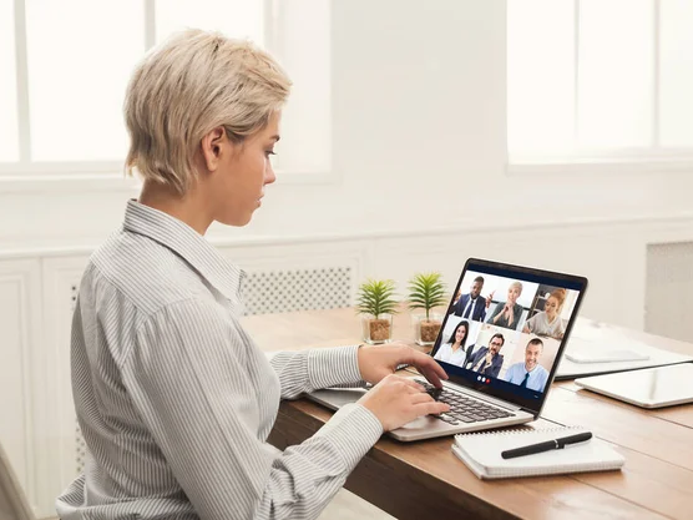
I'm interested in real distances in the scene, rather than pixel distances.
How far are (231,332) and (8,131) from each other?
2.38 meters

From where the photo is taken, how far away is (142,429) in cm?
142

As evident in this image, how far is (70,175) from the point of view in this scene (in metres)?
3.57

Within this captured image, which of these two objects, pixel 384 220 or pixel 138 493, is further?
pixel 384 220

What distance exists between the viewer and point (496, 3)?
4.14 m

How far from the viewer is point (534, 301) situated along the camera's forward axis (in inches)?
70.4

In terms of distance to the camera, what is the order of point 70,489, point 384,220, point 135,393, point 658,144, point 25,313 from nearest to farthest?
1. point 135,393
2. point 70,489
3. point 25,313
4. point 384,220
5. point 658,144

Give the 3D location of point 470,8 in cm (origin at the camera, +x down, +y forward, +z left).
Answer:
(-98, 409, -48)

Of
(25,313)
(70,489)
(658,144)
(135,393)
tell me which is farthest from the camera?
(658,144)

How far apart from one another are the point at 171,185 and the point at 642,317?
3543 mm

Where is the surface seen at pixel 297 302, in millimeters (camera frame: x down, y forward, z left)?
(153, 3811, 178)

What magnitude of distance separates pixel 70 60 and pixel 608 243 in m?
2.36

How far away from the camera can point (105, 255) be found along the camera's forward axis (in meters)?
1.49

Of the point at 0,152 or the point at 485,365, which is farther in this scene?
the point at 0,152

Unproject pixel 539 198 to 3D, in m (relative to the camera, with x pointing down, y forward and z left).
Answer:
(-0.25, 4.40, -0.80)

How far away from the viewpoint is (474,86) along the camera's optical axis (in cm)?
415

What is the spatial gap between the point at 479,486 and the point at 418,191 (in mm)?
2726

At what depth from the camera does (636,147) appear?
4877 mm

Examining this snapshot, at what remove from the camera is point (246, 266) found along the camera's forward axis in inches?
146

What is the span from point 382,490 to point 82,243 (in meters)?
2.09

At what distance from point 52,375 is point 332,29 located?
1.55 m

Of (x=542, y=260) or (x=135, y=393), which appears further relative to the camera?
(x=542, y=260)

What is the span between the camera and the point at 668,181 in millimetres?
4768
